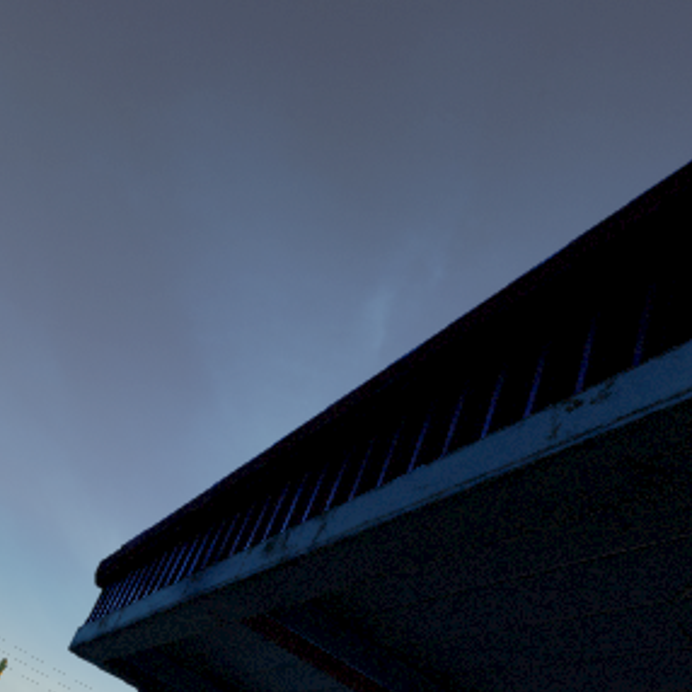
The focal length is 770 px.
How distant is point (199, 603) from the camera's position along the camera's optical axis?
3.72m

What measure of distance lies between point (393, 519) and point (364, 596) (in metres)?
1.37

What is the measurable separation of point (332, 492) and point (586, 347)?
1250 millimetres

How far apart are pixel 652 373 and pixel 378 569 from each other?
1.28m

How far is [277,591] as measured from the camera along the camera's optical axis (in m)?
3.28

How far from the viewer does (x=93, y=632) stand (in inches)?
201

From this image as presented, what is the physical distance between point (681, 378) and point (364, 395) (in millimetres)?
1545

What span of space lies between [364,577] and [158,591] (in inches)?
76.6

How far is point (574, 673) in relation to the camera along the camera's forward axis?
361 cm

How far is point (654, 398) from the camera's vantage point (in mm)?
1904

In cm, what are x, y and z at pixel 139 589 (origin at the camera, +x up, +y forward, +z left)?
(-165, 485, 139)

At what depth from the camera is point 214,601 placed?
11.9ft

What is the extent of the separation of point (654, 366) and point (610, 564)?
1.18m

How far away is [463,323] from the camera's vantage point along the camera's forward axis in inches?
114

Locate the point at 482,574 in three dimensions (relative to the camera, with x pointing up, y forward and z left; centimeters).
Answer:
(-98, 321, -56)

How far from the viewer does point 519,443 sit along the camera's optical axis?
2.23 metres

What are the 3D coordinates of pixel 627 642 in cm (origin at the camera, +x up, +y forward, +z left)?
(-126, 324, -116)

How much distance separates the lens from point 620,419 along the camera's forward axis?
6.39 ft
